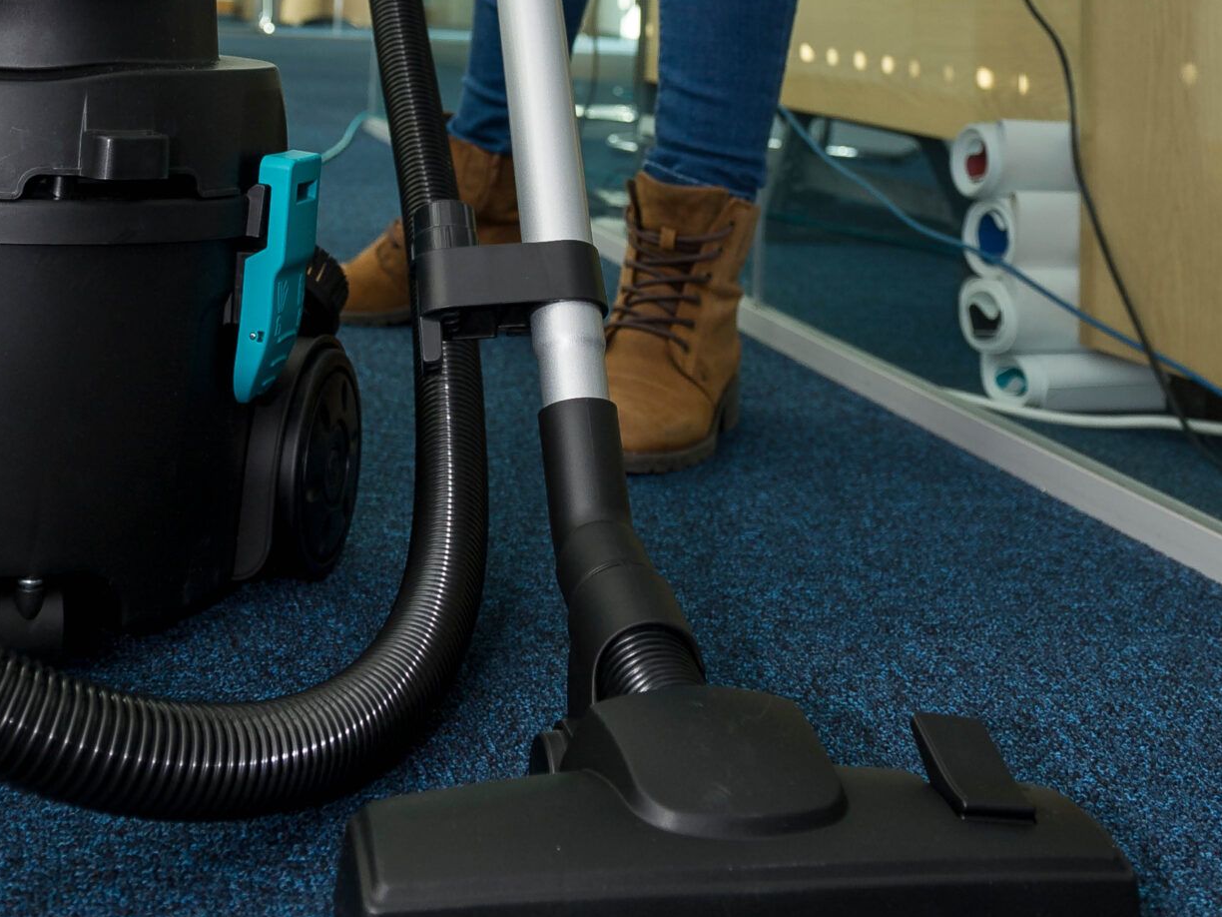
Prompt: Tell me the width of the brown leather boot at pixel (678, 324) in the real world.
[1] 3.7 inches [2] 6.9 inches
Response: 1

Prompt: Would the teal side clip at pixel (277, 274) go between two walls 0.6 inches apart?
[1] No [2] Yes
Response: 1

Prompt: What is the longest measurement of the teal side clip at pixel (277, 274)?
[1] 10.4 inches [2] 5.1 inches
Response: 2

Prompt: I need to know which is nearer the camera, the brown leather boot at pixel (678, 324) or the black vacuum canister.
[1] the black vacuum canister [2] the brown leather boot
Response: 1

Prompt: What's the 3D distance the black floor nozzle at pixel (722, 859) to the black vacuum canister at pixel (51, 266)?
[1] 23.3 inches [2] 8.0 inches [3] 11.4 inches [4] 16.3 inches
Response: 4

